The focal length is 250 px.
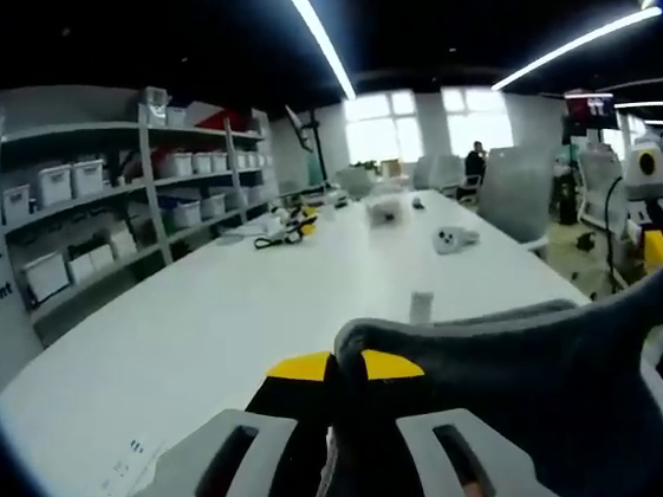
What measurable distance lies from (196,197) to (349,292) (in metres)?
3.530

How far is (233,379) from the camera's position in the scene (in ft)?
0.901

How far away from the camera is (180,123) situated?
7.085 ft

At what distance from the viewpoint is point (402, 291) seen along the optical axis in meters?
0.424

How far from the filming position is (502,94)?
422.5cm

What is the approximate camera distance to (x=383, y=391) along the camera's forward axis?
7.4cm

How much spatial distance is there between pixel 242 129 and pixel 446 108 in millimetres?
4485

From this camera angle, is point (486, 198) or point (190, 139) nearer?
point (486, 198)

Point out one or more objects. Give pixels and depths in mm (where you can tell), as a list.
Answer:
- white counter [255, 314]: 434 mm
- gray towel [528, 397]

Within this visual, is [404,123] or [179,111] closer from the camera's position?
[179,111]

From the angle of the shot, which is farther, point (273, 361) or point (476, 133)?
point (476, 133)

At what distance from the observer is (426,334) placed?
129mm

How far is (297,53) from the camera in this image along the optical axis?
9.602ft

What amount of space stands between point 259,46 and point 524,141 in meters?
6.116

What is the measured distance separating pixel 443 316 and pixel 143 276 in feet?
9.349

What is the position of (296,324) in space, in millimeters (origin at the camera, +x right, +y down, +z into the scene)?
(-57, 121, 383)

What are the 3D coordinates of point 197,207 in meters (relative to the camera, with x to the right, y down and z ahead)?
(-1.552, -0.459, 2.588)

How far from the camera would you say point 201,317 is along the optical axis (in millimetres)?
446
